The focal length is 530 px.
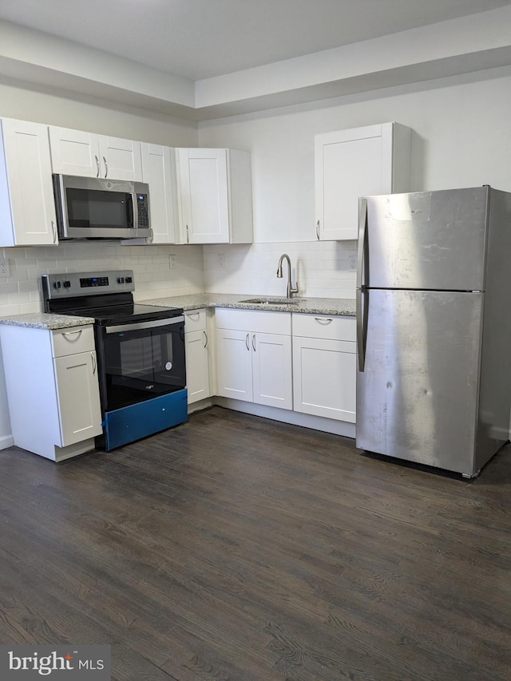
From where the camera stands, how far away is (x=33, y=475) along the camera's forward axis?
3.30m

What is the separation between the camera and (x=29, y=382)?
3506mm

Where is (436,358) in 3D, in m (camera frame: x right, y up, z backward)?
(1.03, -0.10, -3.05)

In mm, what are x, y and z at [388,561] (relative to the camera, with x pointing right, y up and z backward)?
(582, -969, -2338)

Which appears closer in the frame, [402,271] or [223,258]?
[402,271]

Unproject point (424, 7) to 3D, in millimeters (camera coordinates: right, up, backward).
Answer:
(953, 1878, -3010)

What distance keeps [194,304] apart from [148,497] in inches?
67.7

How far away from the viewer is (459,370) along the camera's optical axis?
117 inches

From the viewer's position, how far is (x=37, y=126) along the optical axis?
3385 millimetres

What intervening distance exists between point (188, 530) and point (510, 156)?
3.00m

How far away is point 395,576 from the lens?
2238 millimetres

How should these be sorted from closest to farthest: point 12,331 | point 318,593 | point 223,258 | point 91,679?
1. point 91,679
2. point 318,593
3. point 12,331
4. point 223,258

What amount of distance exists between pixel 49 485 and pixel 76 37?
9.09 feet

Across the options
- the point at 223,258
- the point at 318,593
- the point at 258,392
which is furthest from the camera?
the point at 223,258

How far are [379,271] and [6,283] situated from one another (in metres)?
2.48

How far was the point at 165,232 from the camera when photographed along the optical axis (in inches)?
170

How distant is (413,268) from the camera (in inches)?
120

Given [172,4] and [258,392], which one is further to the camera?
[258,392]

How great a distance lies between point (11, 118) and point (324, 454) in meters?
3.02

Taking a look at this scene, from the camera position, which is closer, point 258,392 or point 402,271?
point 402,271

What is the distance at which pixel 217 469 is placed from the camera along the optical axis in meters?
3.31

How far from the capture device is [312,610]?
6.70ft

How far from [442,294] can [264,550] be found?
1661mm
